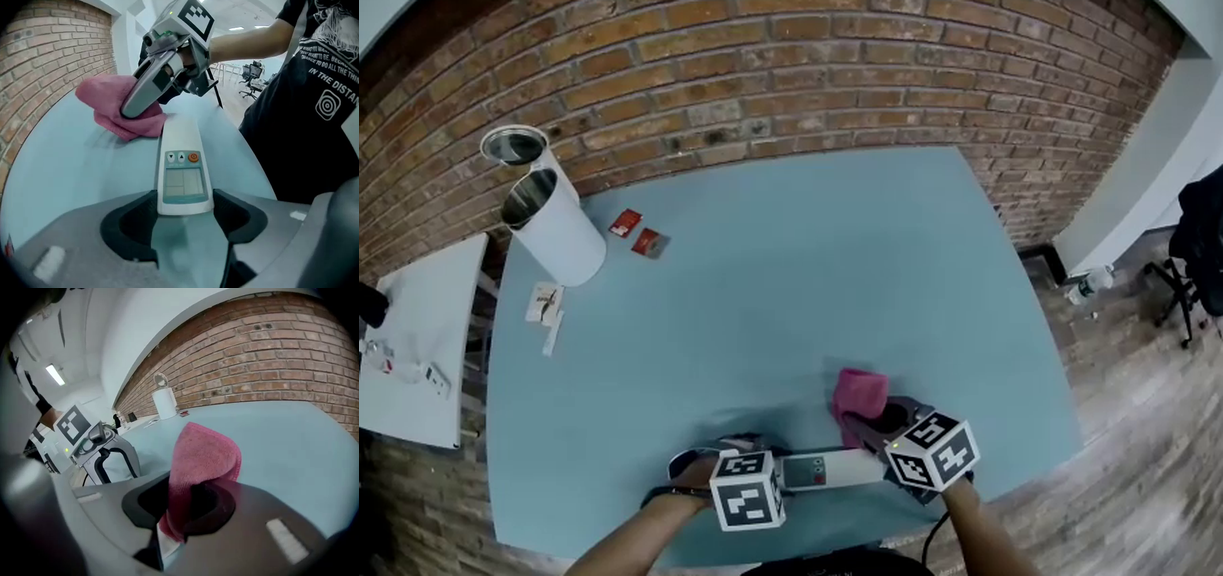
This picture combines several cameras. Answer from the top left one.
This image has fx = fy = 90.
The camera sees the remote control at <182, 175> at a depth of 9.7 cm.
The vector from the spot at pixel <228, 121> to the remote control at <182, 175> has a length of 16.4 cm.
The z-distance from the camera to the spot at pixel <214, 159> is 13.2 cm.
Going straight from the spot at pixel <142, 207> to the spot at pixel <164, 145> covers 7.3 cm.
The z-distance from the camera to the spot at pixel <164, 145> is 11.9 cm.
